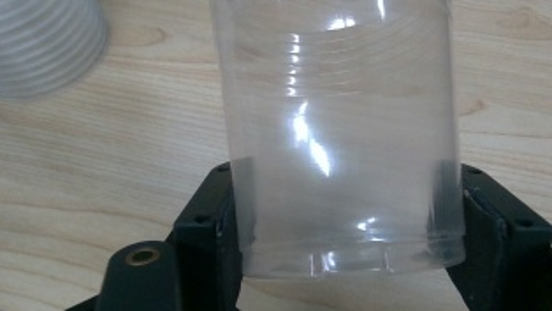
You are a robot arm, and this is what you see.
Report the depth value at the spot at x=87, y=50. [centimeters]
Answer: 18.7
What's the depth to the spot at x=145, y=185, in centimeters?
Answer: 16.8
From where this photo was taken, how far away is the spot at x=155, y=155, in centimeters?
Answer: 17.5
